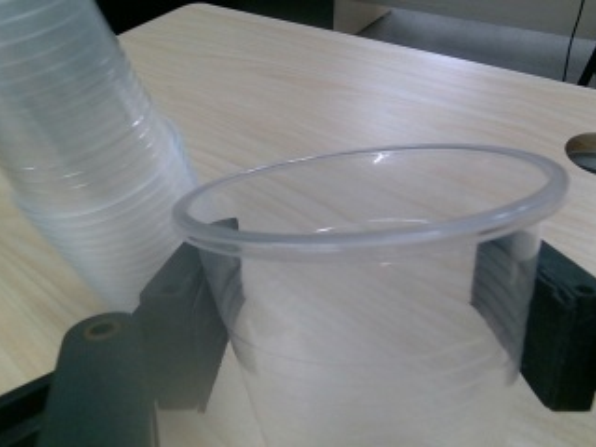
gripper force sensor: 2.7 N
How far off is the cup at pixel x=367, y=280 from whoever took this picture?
6.0 centimeters
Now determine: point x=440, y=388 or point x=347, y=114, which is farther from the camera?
point x=347, y=114
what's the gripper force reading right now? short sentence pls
The gripper force sensor reads 2.7 N.
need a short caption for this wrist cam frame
Gripper holding a clear plastic cup
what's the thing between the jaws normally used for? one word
Drinking
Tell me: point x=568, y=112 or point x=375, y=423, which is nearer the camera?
point x=375, y=423
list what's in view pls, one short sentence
A clear plastic cup between black gripper jaws, a stack of similar cups, and a light wood-grain table with a round hole in it.
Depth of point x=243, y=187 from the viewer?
12.0 centimeters
